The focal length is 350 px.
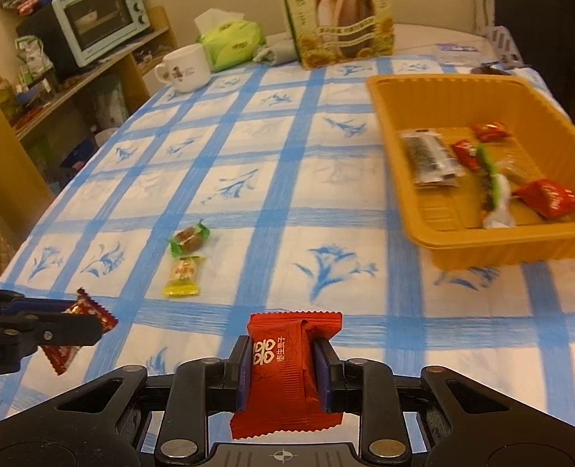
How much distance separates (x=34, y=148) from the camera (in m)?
1.112

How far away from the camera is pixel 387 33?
0.594 meters

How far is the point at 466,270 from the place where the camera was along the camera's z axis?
26.1cm

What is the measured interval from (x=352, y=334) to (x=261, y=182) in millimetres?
209

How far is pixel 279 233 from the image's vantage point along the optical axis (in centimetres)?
32.9

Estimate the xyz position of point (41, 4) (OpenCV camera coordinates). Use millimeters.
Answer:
(-861, -840, 839)

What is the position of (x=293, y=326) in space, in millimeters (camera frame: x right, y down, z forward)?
(3, 37, 139)

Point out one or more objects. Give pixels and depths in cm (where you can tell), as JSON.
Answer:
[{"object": "bright red foil snack packet", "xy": [287, 374], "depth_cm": 12.2}, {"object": "orange plastic tray", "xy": [516, 250]}, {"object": "yellow-wrapped candy", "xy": [184, 276], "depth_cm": 30.0}, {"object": "green-wrapped candy", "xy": [188, 238], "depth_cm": 32.9}, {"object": "blue-checked cloth counter", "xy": [283, 216], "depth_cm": 34.4}]

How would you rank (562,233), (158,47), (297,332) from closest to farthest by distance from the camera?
(297,332)
(562,233)
(158,47)

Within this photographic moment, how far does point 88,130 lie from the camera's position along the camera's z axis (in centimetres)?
137.6

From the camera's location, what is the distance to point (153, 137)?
1.810 ft

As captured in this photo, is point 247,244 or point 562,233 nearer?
point 562,233

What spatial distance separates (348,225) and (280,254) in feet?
0.222

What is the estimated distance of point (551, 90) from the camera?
80.8cm

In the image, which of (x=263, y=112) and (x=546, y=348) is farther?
(x=263, y=112)

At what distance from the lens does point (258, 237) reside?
331mm

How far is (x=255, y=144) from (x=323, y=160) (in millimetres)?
105

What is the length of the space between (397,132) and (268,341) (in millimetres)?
353
